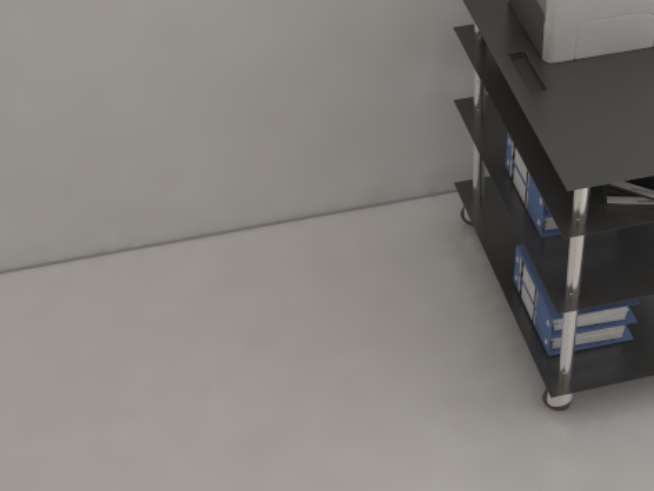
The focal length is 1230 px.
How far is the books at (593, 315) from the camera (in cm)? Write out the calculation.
Endpoints: (514, 263), (635, 321)
True size ≈ 38.6 cm
Size in the image = √((635 - 514)² + (321 - 263)²) = 134 px
Distance from the camera = focal length · true size / size in the image = 1230 · 38.6 / 134 = 354.3 cm
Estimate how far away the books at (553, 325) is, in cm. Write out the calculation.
Endpoints: (515, 274), (635, 323)
True size ≈ 37.8 cm
Size in the image = √((635 - 515)² + (323 - 274)²) = 130 px
Distance from the camera = focal length · true size / size in the image = 1230 · 37.8 / 130 = 357.6 cm
